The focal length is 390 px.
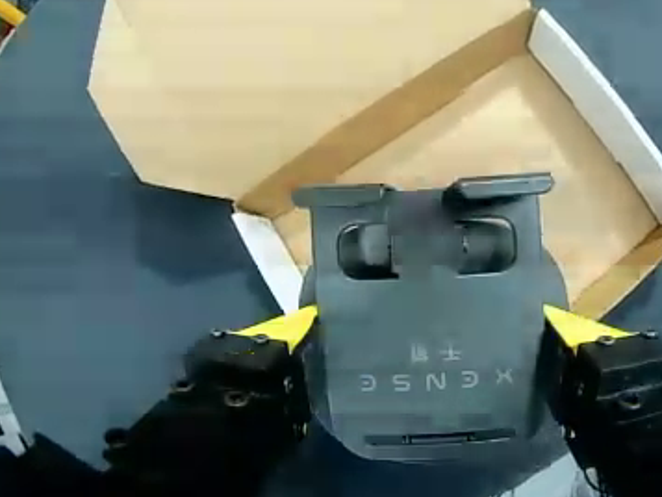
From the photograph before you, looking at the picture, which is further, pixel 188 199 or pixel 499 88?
pixel 188 199

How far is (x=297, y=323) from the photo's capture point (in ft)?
0.323

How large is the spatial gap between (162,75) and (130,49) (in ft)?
0.080

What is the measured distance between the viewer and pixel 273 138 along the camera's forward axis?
0.596 feet

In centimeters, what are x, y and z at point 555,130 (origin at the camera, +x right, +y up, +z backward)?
(12.2, 6.3, -18.3)

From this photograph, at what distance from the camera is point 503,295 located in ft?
0.282

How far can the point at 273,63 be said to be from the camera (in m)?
0.167

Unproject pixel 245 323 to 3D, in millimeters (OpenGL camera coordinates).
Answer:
(-55, -48, -241)

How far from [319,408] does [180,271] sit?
0.184 metres

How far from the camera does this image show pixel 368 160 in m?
0.214

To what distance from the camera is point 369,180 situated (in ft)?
0.701

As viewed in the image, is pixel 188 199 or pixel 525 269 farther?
pixel 188 199

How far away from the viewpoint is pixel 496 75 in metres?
0.192

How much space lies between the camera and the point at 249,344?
89 millimetres

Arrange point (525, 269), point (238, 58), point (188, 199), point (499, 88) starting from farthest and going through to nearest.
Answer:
point (188, 199) → point (499, 88) → point (238, 58) → point (525, 269)

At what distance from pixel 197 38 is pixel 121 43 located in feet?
0.148

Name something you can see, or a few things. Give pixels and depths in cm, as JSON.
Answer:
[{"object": "stand", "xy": [429, 344], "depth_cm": 9.0}]

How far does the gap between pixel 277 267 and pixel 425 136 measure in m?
0.108
